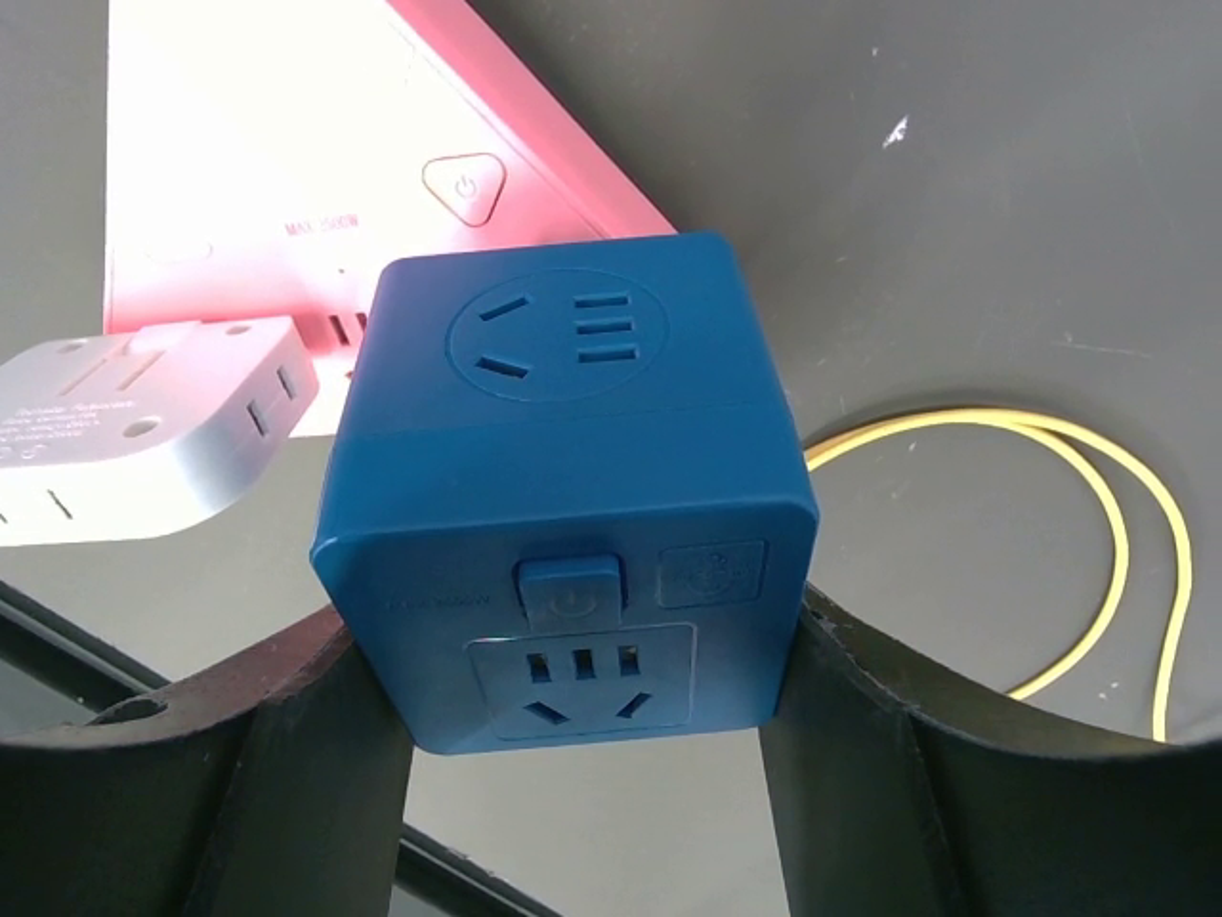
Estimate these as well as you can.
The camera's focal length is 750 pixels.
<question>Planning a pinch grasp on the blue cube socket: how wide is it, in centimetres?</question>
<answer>6 cm.</answer>
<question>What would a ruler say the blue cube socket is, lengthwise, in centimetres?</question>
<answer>8 cm.</answer>
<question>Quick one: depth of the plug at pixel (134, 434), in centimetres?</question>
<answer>12 cm.</answer>
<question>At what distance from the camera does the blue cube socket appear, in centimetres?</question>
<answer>8 cm.</answer>
